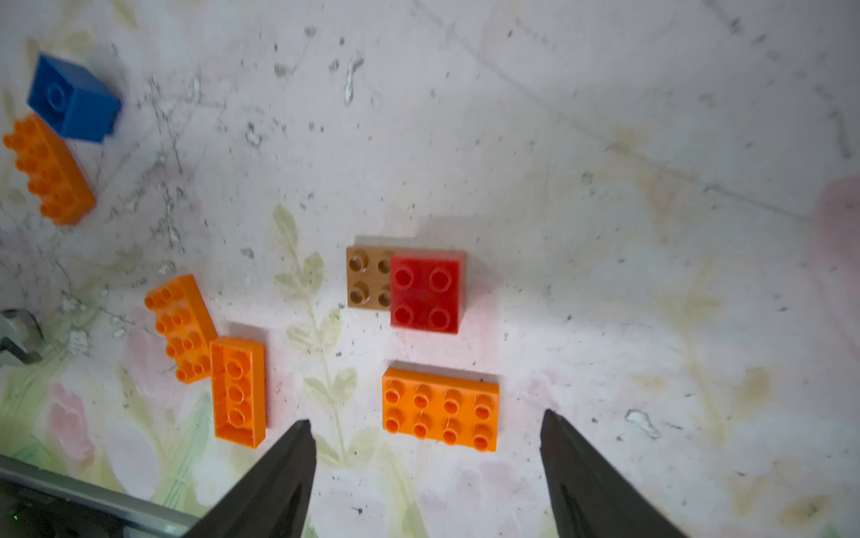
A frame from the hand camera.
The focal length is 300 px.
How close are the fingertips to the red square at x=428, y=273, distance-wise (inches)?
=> Distance from the claw tips to the red square at x=428, y=273 is estimated at 2.3 in.
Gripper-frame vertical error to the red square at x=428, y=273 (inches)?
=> The up/down offset of the red square at x=428, y=273 from the tool axis, in gripper coordinates, is 1.0 in up.
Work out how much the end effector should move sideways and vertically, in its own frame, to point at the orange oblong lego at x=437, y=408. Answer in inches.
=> Aligning the claw with the orange oblong lego at x=437, y=408 in gripper coordinates takes 0.2 in right and 2.0 in down.
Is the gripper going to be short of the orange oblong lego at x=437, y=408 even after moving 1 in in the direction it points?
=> Yes.
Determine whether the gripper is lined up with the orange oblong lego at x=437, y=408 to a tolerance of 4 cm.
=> No.
